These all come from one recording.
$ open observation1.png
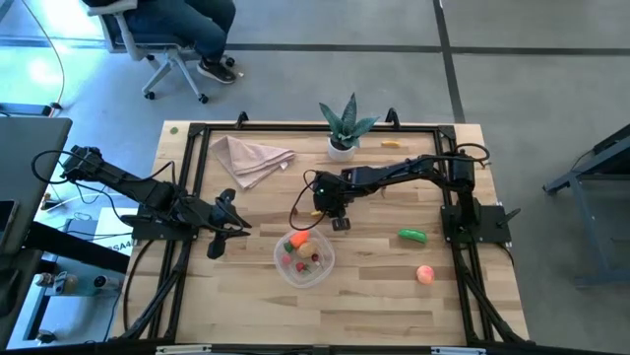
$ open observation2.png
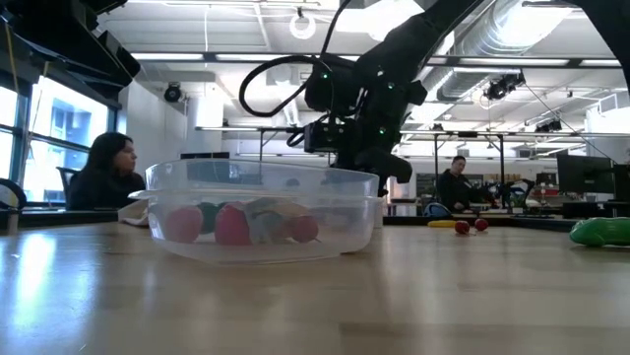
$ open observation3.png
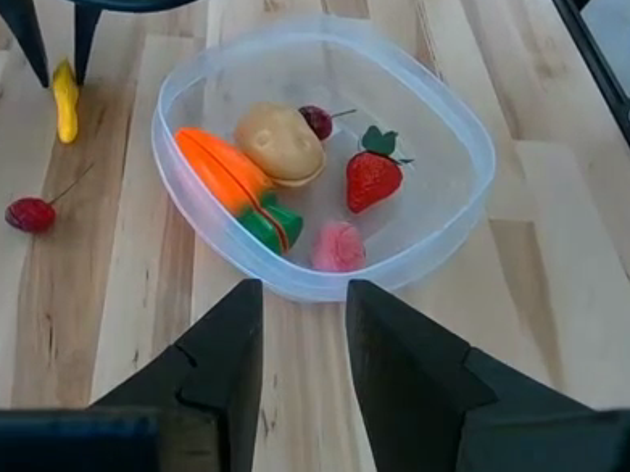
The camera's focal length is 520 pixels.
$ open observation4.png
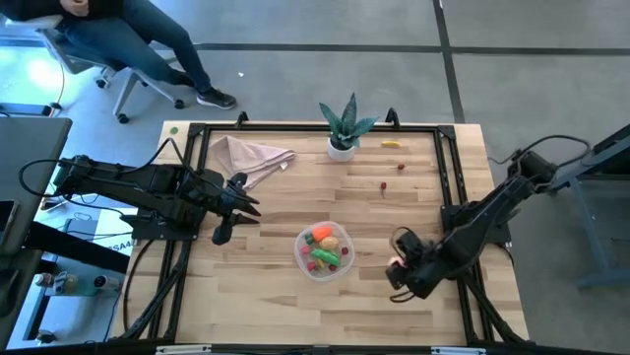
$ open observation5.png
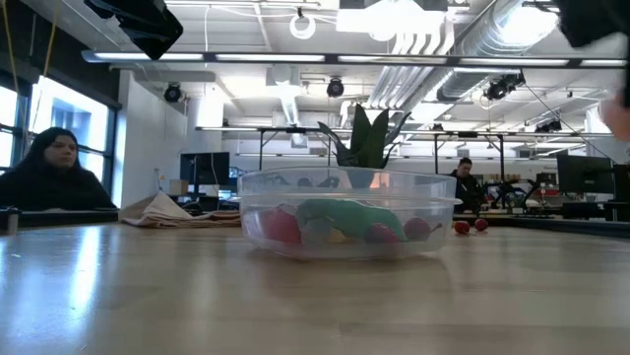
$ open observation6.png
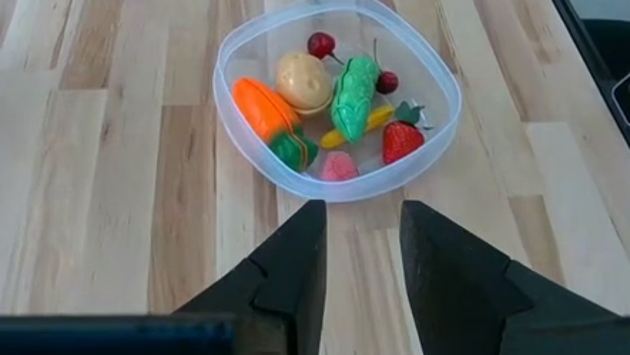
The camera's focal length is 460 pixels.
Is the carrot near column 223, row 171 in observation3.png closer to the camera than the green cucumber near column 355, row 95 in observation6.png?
Yes.
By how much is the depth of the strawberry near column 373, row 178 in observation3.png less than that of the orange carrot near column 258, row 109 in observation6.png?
46 millimeters.
